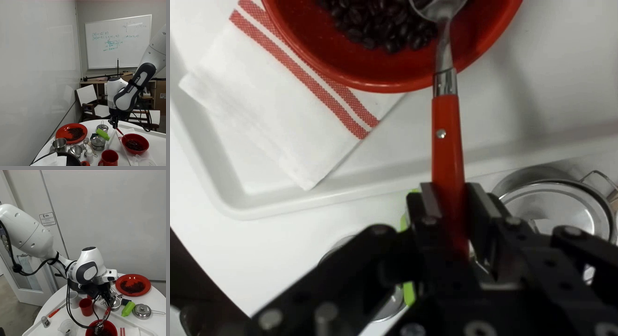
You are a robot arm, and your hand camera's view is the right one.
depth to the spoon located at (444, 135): 170 mm
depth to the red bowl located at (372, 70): 243 mm
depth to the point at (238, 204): 341 mm
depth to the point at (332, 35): 252 mm
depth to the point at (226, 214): 335 mm
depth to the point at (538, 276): 93 mm
